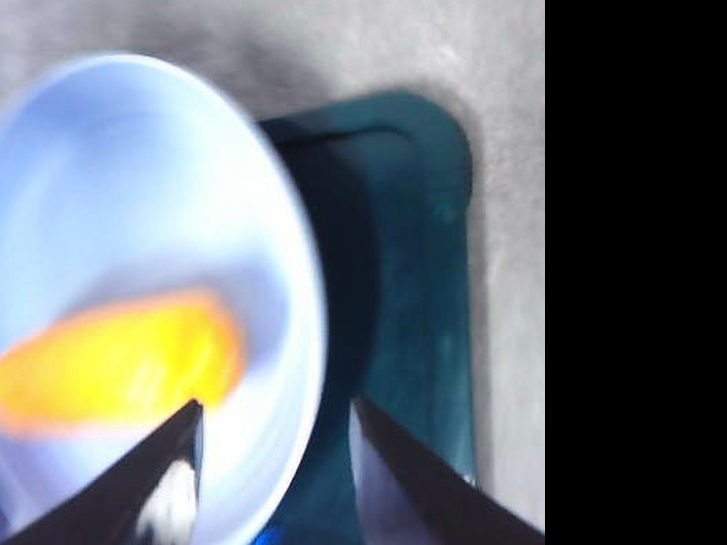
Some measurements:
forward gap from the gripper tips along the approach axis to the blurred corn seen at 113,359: 3.2 inches
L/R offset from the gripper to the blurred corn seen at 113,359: 2.2 inches left
